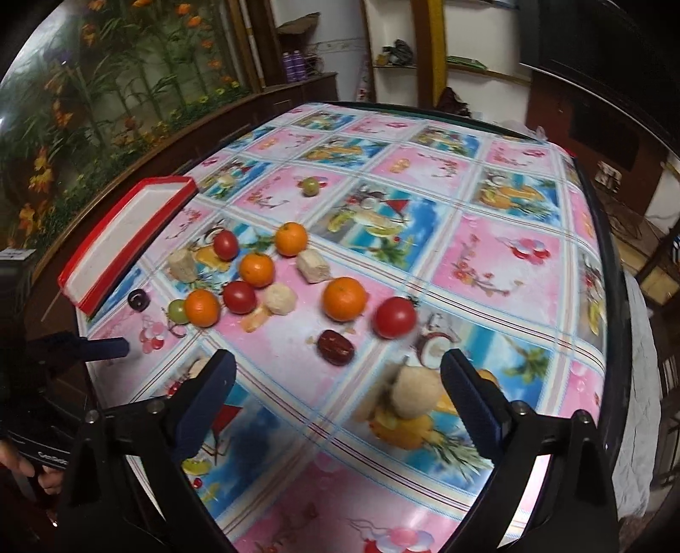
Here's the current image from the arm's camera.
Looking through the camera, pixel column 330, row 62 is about 53.7 in away.
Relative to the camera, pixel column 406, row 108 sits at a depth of 22.0 in.
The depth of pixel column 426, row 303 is 8.6 in.
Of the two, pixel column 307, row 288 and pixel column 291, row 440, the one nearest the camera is pixel column 291, row 440.
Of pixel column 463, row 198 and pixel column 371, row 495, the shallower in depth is pixel column 371, row 495.
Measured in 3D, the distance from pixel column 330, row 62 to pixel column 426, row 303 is 76.1 in.
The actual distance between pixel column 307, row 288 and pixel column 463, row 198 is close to 9.1 in.
